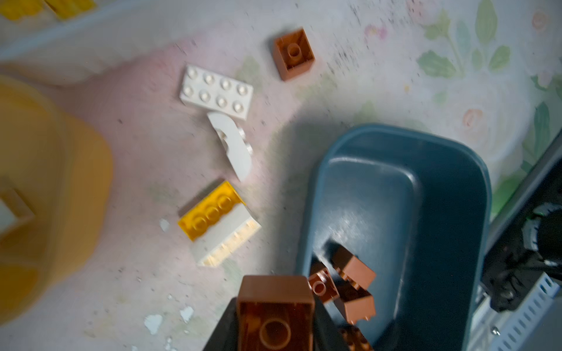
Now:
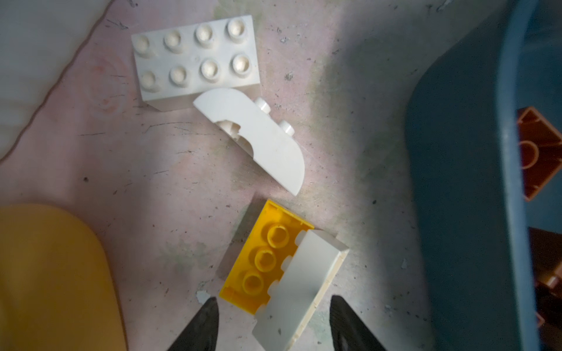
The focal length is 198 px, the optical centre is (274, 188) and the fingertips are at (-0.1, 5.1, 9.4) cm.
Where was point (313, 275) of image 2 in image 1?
[234, 227]
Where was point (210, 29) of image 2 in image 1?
[229, 83]
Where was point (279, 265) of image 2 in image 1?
[219, 219]
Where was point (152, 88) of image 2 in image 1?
[188, 94]
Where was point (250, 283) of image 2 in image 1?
[198, 223]
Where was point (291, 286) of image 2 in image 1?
[220, 229]
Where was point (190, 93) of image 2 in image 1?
[207, 107]
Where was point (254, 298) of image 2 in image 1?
[197, 232]
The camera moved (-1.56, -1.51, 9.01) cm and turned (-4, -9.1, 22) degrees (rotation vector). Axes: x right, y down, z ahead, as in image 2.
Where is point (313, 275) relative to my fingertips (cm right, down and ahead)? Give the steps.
In image 1: (234, 227)
Lens distortion: small
Corrected for the turn = (234, 227) rotated by (4, 9.1, -22) degrees = (280, 219)
Shift in y = 219 - 275 = -56 px
Pixels from centre = 219 - 188 = 31 px
Depth = (focal length * move down - pixels from centre * move ahead) / shift = (198 * (-1.51) - 31 * 9.01) / (-56) = (-298.98 - 279.31) / (-56) = -578.29 / (-56) = 10.3 cm
Right of the camera: about 2.1 cm
Down from the camera: about 4.2 cm
From the fingertips = (right, down, depth) - fingertips = (2.1, 4.2, 10.3) - (-0.1, 5.1, 9.4) = (2.2, -0.9, 0.9) cm
Would closing now pinch that exact spot? maybe
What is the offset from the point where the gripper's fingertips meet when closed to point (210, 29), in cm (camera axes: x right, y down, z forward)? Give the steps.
In image 1: (229, 83)
Lens distortion: small
Corrected for the turn = (229, 83) rotated by (4, 9.1, -22) degrees = (221, 88)
Shift in y = 88 - 29 = 59 px
Pixels from centre = 88 - 188 = -100 px
Depth = (focal length * move down - pixels from centre * move ahead) / shift = (198 * (-1.51) - (-100) * 9.01) / 59 = (-298.98 - (-901)) / 59 = 602.02 / 59 = 10.2 cm
Right of the camera: about -3.3 cm
Down from the camera: about -7.7 cm
From the fingertips = (right, down, depth) - fingertips = (-3.3, -7.7, 10.2) - (-0.1, 5.1, 9.4) = (-3.2, -12.8, 0.8) cm
Would closing now pinch that exact spot? no
